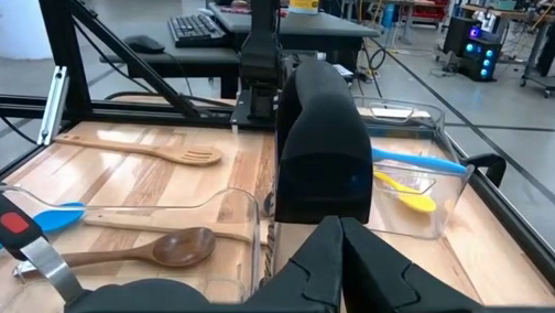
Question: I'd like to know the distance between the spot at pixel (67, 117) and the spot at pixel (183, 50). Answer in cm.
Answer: 41.5

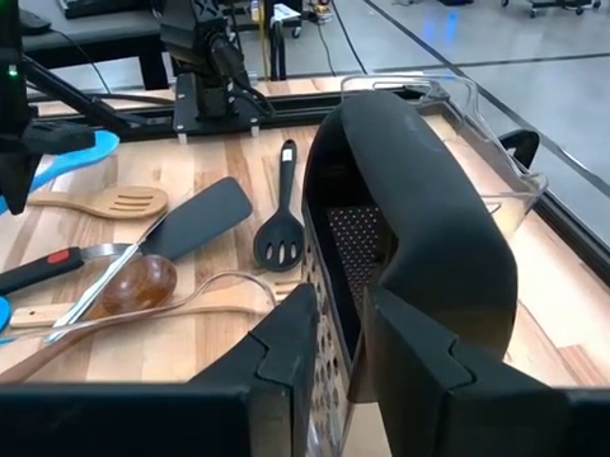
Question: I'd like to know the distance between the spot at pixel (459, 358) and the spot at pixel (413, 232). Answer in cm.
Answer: 5.3

